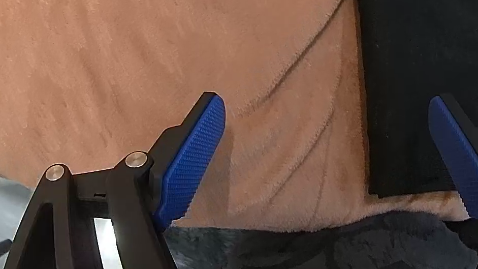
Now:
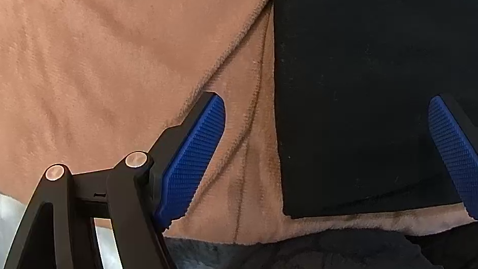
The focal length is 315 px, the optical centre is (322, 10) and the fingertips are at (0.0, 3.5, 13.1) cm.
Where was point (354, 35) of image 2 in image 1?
[426, 27]
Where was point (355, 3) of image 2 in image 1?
out of view
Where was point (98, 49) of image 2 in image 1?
[164, 12]
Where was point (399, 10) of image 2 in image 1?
[457, 9]
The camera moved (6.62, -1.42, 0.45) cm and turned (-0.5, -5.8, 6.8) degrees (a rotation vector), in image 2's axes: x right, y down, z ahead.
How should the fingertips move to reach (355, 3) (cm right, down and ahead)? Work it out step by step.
Same point in image 1: out of view, so can't triangulate
Depth by eye ≈ 18.5 cm
Right of the camera = (x - centre x) × depth / focal length = (355 - 322) × 18.5 / 315 = 1.9 cm
Down from the camera = (y - centre y) × depth / focal length = (3 - 10) × 18.5 / 315 = -0.4 cm
From the fingertips = (right, down, depth) - fingertips = (1.9, -0.4, 18.5) - (0.0, 3.5, 13.1) = (1.9, -3.9, 5.4) cm
Between the fingers? no
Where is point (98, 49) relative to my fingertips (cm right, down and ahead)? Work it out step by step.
Same point in image 1: (164, 12)
Lens distortion: too large to triangulate
Depth by eye ≈ 14.9 cm
Right of the camera ≈ -13.1 cm
Down from the camera ≈ 2.2 cm
From the fingertips = (right, down, depth) - fingertips = (-13.1, 2.2, 14.9) - (0.0, 3.5, 13.1) = (-13.1, -1.3, 1.8) cm
Between the fingers? no
